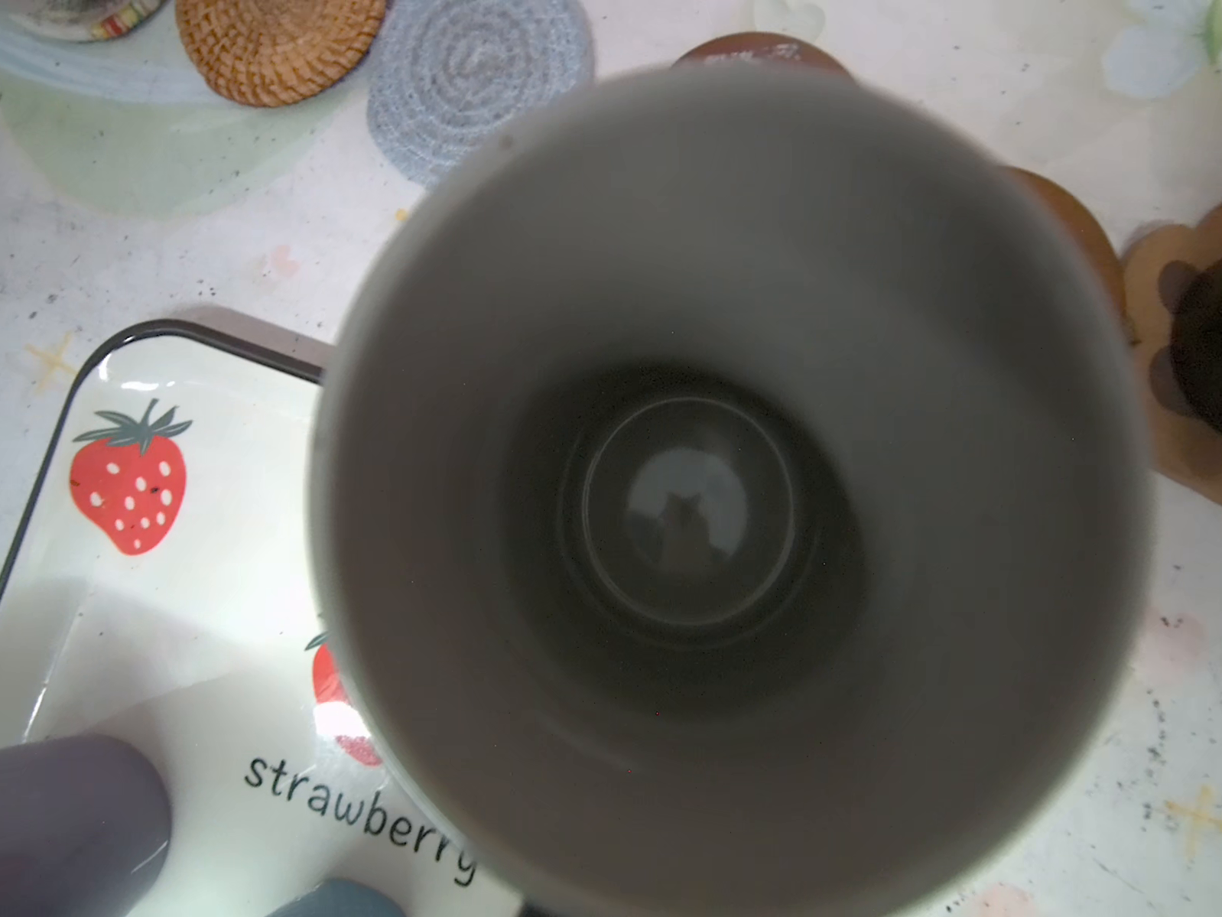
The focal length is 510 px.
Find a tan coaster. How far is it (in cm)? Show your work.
Position in the image: (271, 52)
Edge pixels: (187, 53), (365, 53)
Size in the image = 365 - 187 = 178 px
Physical size ≈ 8.9 cm
Depth = focal length × physical size / size in the image = 510 × 8.9 / 178 = 25.5 cm
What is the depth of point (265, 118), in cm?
24.8
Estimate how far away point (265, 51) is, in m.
0.243
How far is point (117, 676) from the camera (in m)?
0.228
